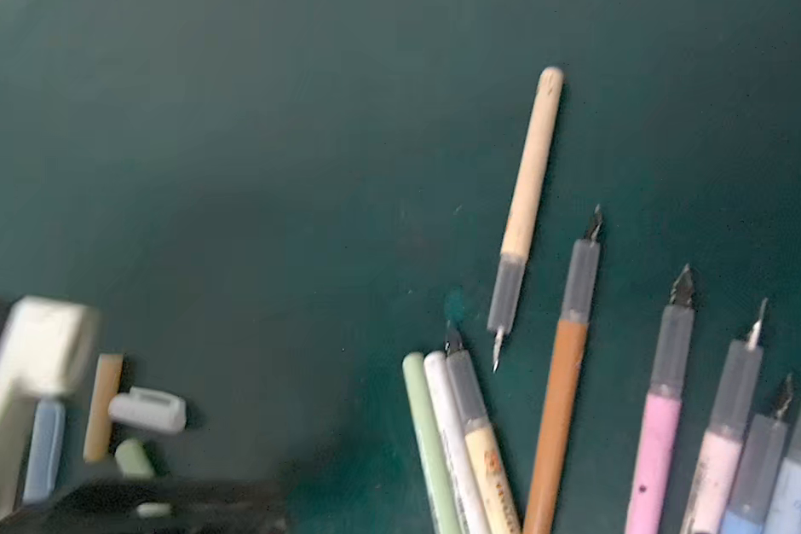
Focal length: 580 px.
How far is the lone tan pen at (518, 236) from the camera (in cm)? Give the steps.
Real span: about 12.2 cm
Edge pixels: (493, 361), (552, 67)
Span in the image = sqrt((552 - 493)^2 + (361 - 67)^2) = 300 px
Distance from the camera = focal length * real span / span in the image = 580 * 12.2 / 300 = 23.6 cm
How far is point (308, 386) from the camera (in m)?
0.29
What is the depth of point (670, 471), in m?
0.20
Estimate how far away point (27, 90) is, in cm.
50.5
